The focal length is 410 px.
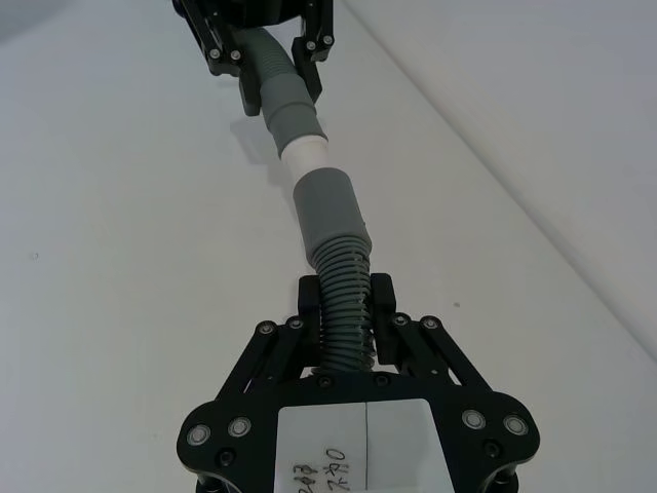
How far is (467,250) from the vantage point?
354mm

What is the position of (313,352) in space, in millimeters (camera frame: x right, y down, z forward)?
(-6, 39, 150)

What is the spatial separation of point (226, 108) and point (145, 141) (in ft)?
0.269

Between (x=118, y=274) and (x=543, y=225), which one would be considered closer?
(x=118, y=274)

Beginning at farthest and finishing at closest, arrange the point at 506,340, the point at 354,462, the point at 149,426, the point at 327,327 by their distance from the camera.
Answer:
the point at 506,340 → the point at 149,426 → the point at 327,327 → the point at 354,462

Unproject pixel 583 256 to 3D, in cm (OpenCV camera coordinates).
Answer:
(22.9, 0.9, 36.2)

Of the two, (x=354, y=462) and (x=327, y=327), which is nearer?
(x=354, y=462)

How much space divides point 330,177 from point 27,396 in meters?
0.209

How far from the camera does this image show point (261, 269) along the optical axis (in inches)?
11.85

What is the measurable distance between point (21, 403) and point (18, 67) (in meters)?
0.302

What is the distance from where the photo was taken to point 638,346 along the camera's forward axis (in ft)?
1.075

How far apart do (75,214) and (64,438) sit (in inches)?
6.01

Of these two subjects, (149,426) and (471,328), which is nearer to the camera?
(149,426)

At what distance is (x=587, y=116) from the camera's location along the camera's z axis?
32.5 centimetres

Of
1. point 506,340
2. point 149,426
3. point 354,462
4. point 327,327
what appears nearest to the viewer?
point 354,462

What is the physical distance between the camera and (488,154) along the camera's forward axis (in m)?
0.413

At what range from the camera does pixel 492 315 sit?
0.322 meters

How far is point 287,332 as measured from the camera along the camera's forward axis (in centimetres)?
14.7

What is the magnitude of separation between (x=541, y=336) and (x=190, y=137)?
34.1 centimetres

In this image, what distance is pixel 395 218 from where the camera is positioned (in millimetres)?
354

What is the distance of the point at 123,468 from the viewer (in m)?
0.215

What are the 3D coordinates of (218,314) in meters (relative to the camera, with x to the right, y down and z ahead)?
(-0.075, 0.046, 0.270)

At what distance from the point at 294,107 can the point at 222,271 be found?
0.145 meters
